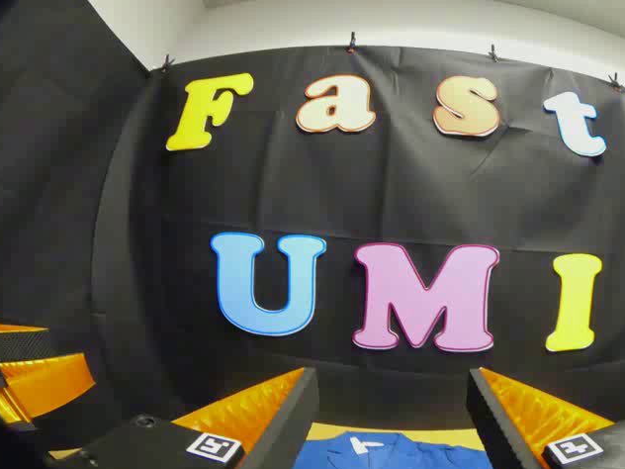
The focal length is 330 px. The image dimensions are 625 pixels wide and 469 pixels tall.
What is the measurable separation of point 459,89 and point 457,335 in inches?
35.30

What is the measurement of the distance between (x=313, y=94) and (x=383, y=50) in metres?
0.349

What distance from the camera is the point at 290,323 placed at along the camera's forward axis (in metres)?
0.834

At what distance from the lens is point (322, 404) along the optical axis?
31.53 inches

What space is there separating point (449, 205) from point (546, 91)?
0.703 m

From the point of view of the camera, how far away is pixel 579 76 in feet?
2.649

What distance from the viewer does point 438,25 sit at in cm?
111.5

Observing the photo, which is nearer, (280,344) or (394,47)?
(280,344)

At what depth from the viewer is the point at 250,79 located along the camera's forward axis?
3.241ft

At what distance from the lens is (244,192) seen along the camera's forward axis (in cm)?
91.7

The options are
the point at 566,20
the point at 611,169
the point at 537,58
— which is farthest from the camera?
the point at 566,20

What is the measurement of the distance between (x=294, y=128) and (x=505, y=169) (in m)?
0.666

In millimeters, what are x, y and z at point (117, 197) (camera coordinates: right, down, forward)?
(-660, -130, 893)

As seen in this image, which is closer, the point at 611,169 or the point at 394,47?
the point at 611,169

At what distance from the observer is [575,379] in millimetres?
605

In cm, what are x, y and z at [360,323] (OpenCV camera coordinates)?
(11.9, 26.5, 79.8)

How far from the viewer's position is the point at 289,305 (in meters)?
0.840

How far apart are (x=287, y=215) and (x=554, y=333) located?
857mm

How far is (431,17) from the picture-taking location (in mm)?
1129

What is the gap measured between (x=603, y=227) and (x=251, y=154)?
1.138m

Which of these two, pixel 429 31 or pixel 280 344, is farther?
pixel 429 31

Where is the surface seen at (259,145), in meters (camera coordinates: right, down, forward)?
(-0.173, -0.305, 0.940)

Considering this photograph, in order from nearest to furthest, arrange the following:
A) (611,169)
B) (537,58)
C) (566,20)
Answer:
(611,169), (537,58), (566,20)
